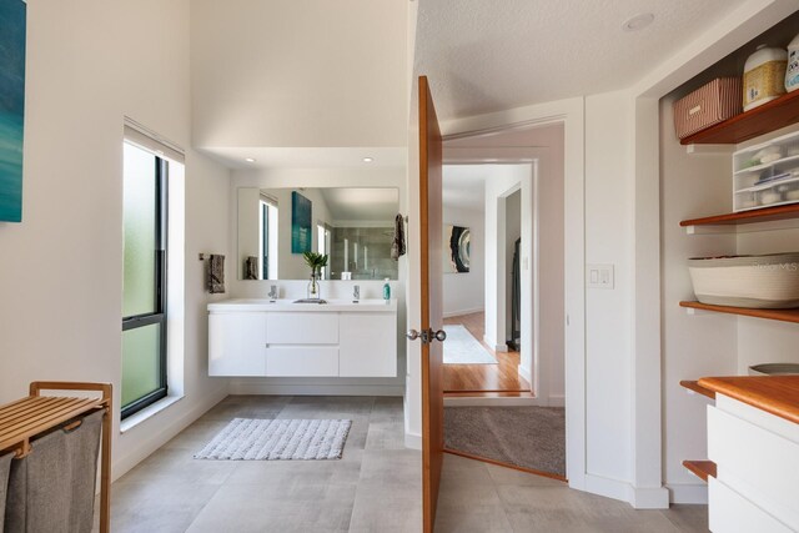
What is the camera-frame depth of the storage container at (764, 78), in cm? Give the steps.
Edge pixels: (762, 44), (758, 106)
Physical span parallel to the image plane: about 22.4 cm
Span in pixels = sqrt((762 - 758)^2 + (106 - 44)^2) = 62 px
Focal length: about 370 px
Depth = focal length * physical span / span in pixels = 370 * 22.4 / 62 = 133.7 cm
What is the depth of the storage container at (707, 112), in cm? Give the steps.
Edge pixels: (673, 120), (741, 90)
Physical span parallel to the image plane: about 31.2 cm
Span in pixels = sqrt((741 - 673)^2 + (120 - 90)^2) = 74 px
Depth = focal length * physical span / span in pixels = 370 * 31.2 / 74 = 156.0 cm
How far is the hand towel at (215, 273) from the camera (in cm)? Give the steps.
Edge pixels: (216, 254), (216, 293)
Physical span parallel to the image plane: about 32.3 cm
Span in pixels = 293 - 254 = 39 px
Depth = focal length * physical span / span in pixels = 370 * 32.3 / 39 = 306.4 cm
